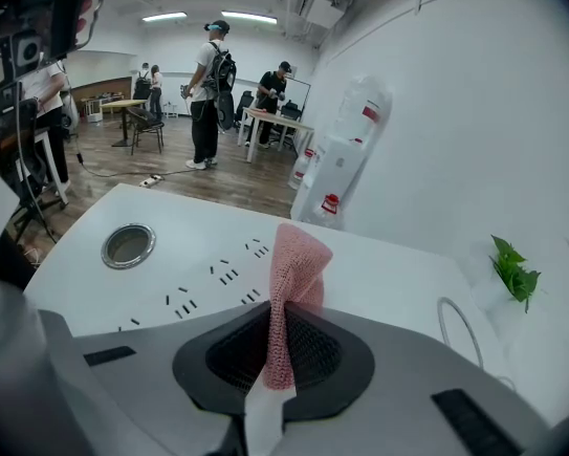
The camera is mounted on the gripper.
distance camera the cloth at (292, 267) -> Estimated at 12 centimeters.
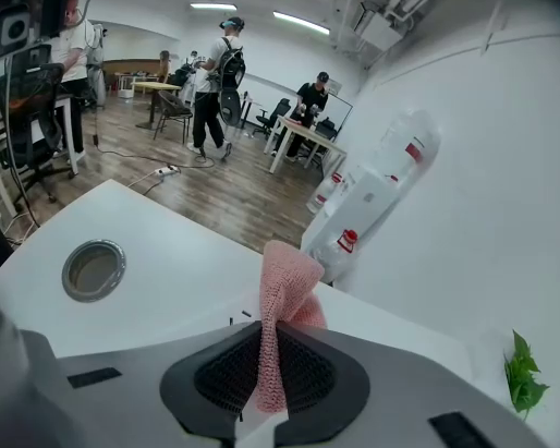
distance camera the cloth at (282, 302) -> Estimated at 10 centimeters.
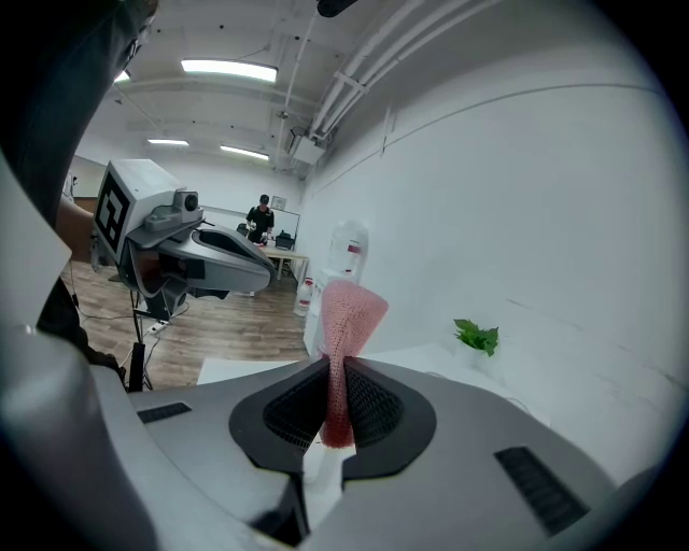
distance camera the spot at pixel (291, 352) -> Estimated at 150 centimeters.
